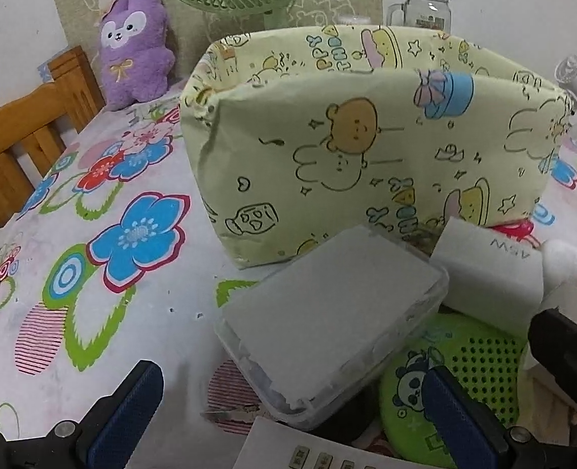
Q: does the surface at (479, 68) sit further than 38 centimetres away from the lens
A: No.
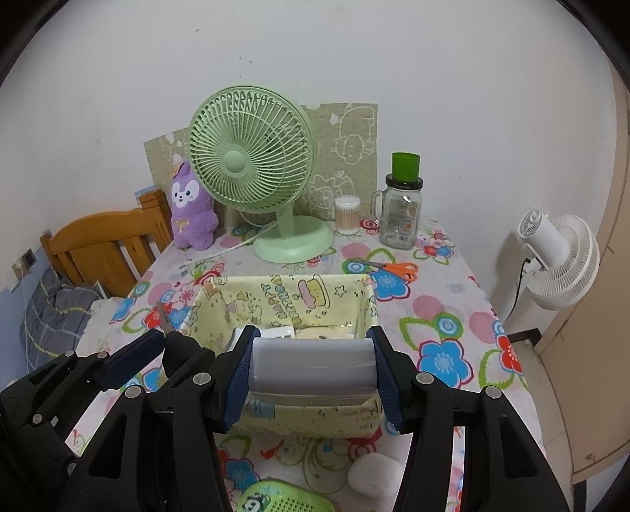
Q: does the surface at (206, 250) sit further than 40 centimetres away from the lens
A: Yes.
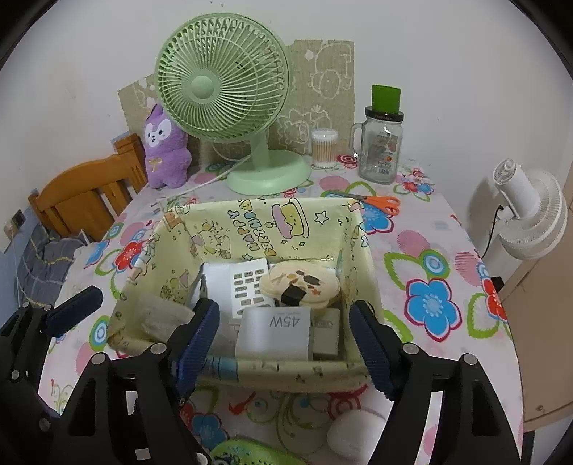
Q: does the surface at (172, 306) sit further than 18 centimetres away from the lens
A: No.
